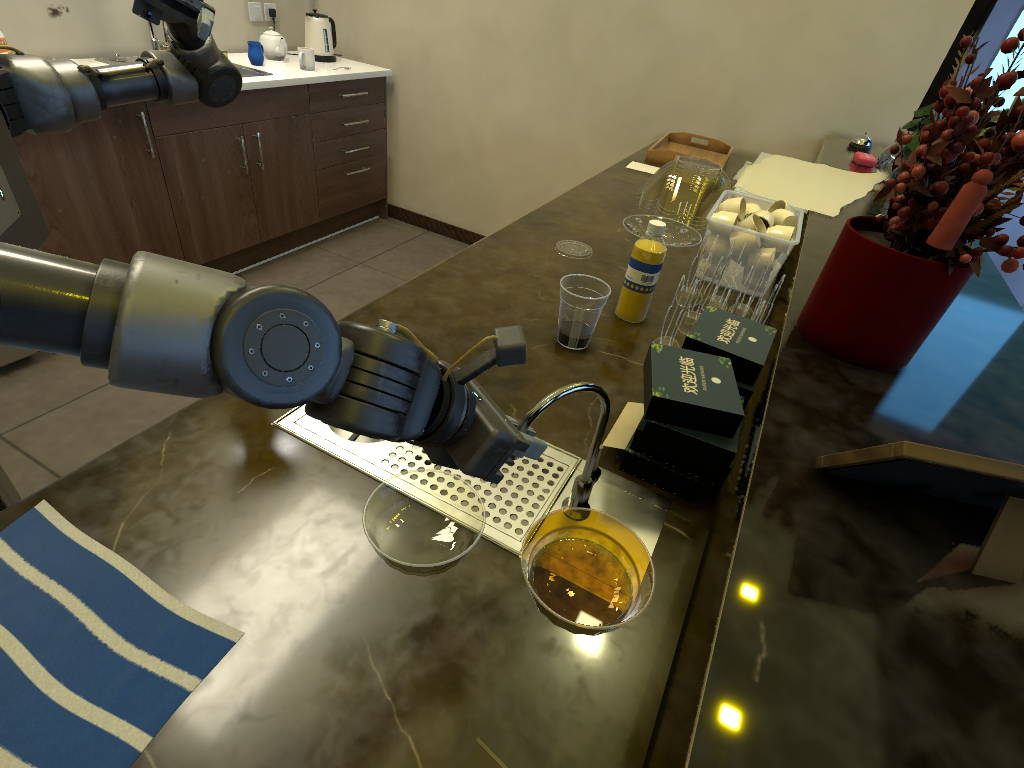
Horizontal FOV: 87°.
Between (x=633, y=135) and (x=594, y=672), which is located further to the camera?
(x=633, y=135)

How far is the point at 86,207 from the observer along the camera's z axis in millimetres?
2059

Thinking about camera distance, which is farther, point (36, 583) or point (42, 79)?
point (42, 79)

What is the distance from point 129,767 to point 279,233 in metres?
2.903

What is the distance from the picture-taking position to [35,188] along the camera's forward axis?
1.896 metres

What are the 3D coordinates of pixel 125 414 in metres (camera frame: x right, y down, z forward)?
(-1.401, 0.111, 1.952)

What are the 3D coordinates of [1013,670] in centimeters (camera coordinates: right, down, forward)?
(39.2, 22.4, 42.1)

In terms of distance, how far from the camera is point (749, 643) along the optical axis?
1.345 ft

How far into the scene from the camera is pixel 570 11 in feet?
8.595

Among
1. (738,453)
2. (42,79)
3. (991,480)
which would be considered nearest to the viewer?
(991,480)

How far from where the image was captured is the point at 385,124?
333.8cm

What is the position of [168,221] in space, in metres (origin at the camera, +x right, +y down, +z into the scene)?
(-1.506, -0.713, 2.361)

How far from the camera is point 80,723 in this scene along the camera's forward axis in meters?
0.448

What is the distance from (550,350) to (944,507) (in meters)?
0.608

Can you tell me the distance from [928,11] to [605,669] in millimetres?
2730

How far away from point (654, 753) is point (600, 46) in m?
2.945

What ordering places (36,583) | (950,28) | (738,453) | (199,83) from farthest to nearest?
(950,28) > (199,83) > (738,453) > (36,583)

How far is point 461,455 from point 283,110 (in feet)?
9.343

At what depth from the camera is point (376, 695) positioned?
0.495m

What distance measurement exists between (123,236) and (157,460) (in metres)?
2.052

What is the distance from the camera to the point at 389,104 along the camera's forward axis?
3329 mm

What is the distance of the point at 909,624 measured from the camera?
1.449 feet

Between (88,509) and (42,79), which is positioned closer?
(88,509)
